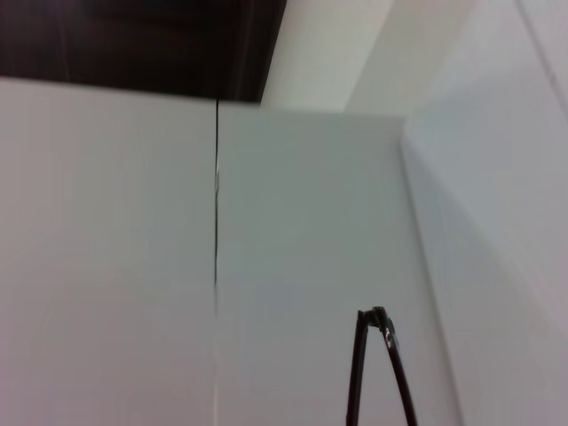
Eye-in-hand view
The z-distance from the camera to the spot at pixel <284, 384> is 740mm.
From the camera's viewpoint, the farther of the spot at pixel <406, 166> and the spot at pixel <471, 405> is the spot at pixel <406, 166>.
The z-distance from the camera to the spot at pixel <428, 343> is 824mm.
Seen from the camera, the spot at pixel <67, 263> lies at a depth of 759mm.
The estimated depth of the spot at pixel <355, 280> from the camera is 845mm.
